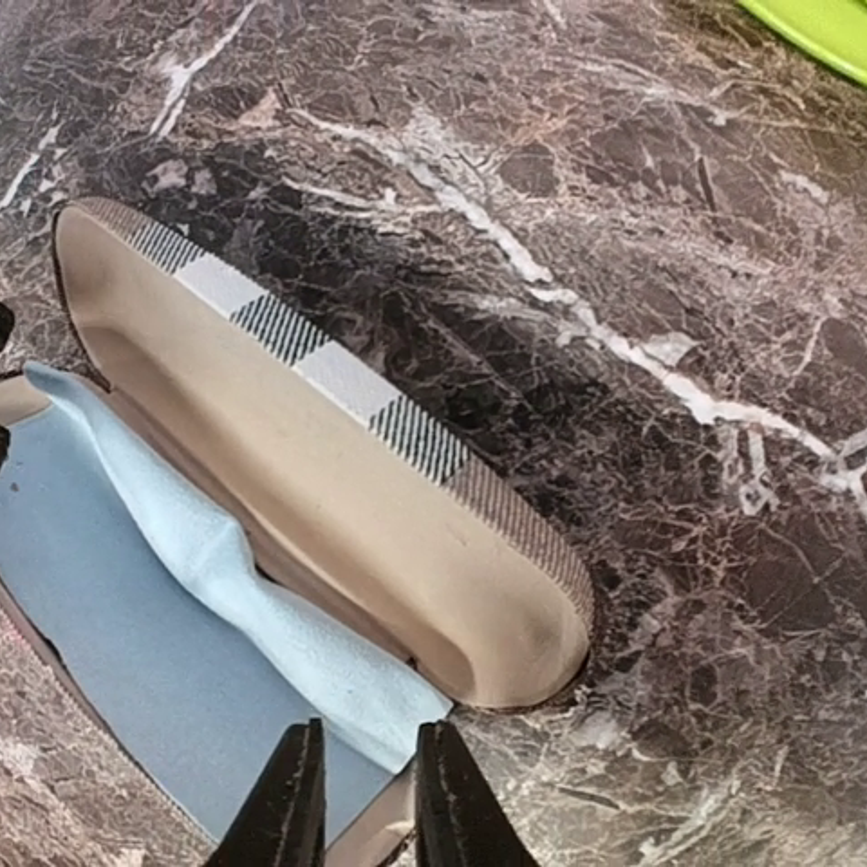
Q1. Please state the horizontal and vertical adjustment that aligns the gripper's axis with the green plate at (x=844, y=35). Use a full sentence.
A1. The end effector points straight at the green plate at (x=844, y=35) after shifting 14.9cm to the right and 14.6cm up.

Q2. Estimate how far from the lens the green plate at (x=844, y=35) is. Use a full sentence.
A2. The picture puts the green plate at (x=844, y=35) at a depth of 12.6cm.

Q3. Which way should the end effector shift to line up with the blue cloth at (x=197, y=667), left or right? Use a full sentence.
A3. Relative to the end effector, the blue cloth at (x=197, y=667) falls on the left.

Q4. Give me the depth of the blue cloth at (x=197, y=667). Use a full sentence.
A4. The blue cloth at (x=197, y=667) sits 13.0cm from the camera.

